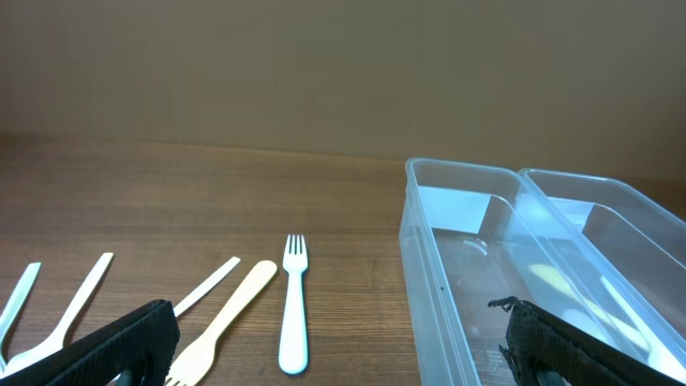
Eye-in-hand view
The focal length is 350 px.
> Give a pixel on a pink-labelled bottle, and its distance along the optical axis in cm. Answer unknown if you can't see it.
unknown
> Where in the image do you see any forks, and how far from the camera (in cm)? Answer unknown if you can't see it.
(292, 306), 31.2 cm
> What distance separates pixel (353, 36) from the camera? Measure in cm. Use a full sentence.
Along the camera's viewing axis, pixel (353, 36) is 52.3 cm out.
